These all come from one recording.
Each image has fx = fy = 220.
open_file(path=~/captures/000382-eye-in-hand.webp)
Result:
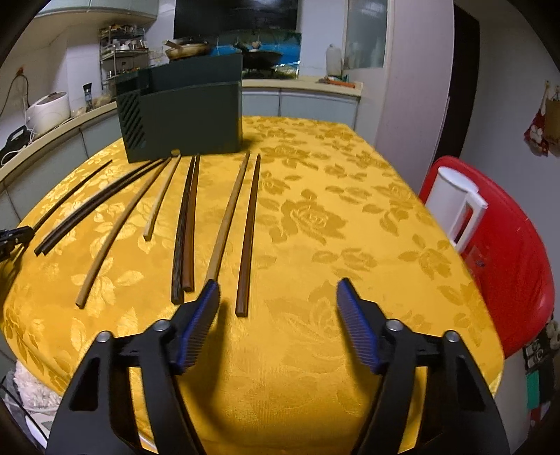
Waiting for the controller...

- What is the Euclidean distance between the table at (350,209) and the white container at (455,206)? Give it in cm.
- 41.3 cm.
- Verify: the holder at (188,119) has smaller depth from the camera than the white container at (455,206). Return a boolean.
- True
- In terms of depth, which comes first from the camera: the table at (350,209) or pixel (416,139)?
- The table at (350,209).
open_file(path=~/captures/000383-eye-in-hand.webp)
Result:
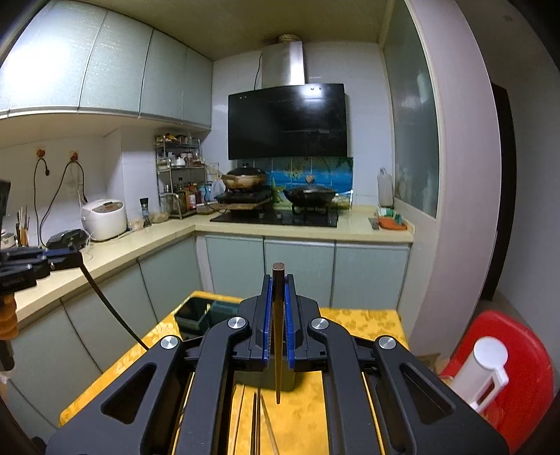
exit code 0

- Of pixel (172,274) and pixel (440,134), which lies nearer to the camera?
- Pixel (440,134).
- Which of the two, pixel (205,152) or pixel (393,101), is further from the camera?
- Pixel (205,152).
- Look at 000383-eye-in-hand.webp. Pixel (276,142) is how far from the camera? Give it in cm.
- 137.7 cm.
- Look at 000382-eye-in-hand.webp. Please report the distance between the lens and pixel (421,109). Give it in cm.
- 62.0 cm.
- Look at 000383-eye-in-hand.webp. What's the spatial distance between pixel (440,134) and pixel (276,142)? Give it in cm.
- 104.9 cm.
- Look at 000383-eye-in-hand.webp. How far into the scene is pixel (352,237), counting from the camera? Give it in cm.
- 97.5 cm.
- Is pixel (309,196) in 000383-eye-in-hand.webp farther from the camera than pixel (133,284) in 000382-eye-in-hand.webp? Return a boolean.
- True
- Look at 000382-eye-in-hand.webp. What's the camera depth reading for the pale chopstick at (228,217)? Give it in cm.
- 19.3 cm.
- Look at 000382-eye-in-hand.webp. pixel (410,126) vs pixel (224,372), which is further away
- Pixel (410,126).
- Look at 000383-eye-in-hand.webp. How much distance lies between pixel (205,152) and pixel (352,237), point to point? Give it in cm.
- 137.2 cm.
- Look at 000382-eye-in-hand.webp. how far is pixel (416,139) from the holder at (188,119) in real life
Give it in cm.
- 86.0 cm.
